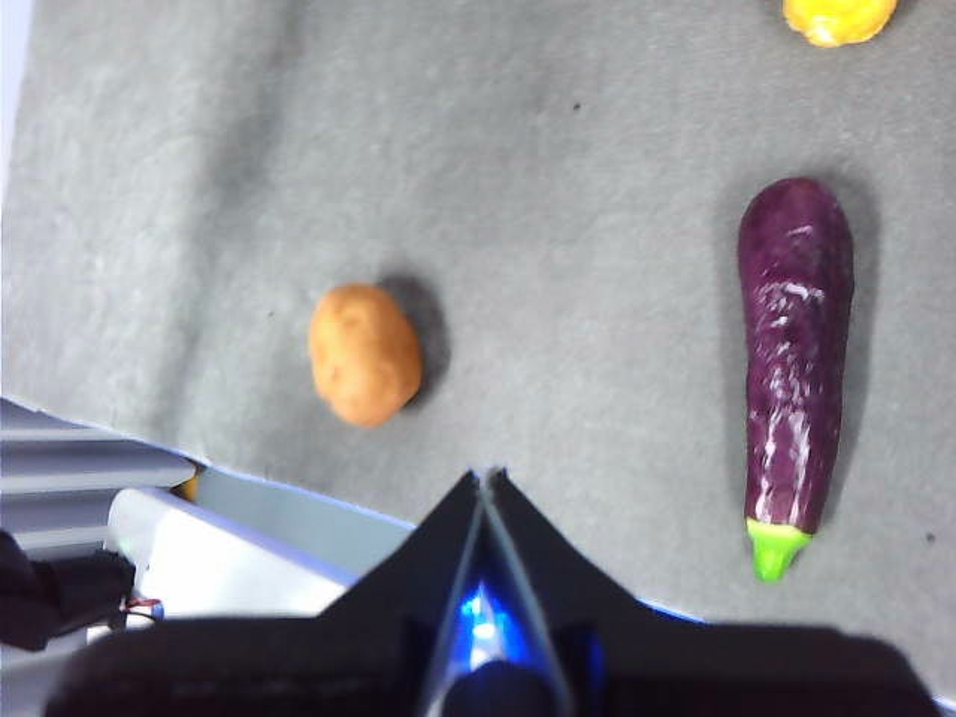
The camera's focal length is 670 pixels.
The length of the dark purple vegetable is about 15.4 centimetres.
